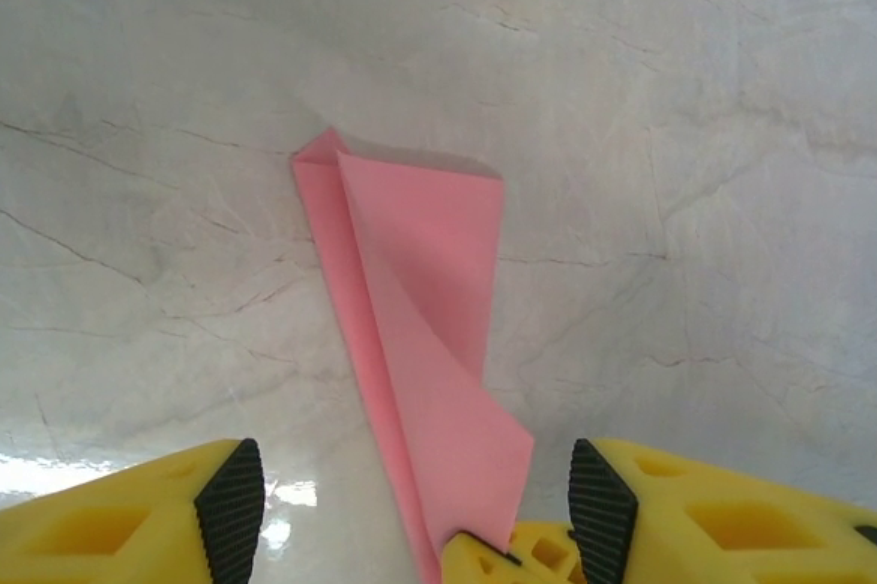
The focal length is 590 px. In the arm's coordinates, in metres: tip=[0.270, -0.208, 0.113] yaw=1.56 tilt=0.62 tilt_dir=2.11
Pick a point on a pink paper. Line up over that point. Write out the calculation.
Pink paper: pixel (407, 236)
Spot straight below the gripper: (245, 326)
Error right in the picture ≈ 0.054 m
Error up in the picture ≈ 0.024 m
Picture right, in the arm's axes = (cos(yaw), sin(yaw)) = (cos(1.56), sin(1.56)) = (0.011, 1.000)
Picture up, in the arm's axes = (-sin(yaw), cos(yaw)) = (-1.000, 0.011)
Move = error right · picture right + error up · picture up = 0.054 · (0.011, 1.000) + 0.024 · (-1.000, 0.011) = (-0.023, 0.054) m
Target = tip + move = (0.270, -0.208) + (-0.023, 0.054) = (0.247, -0.154) m
Distance to move = √((-0.023)² + 0.054²) = 0.059 m
Lined up to begin with (within 0.02 m)? 0.059 ≥ 0.02, so no
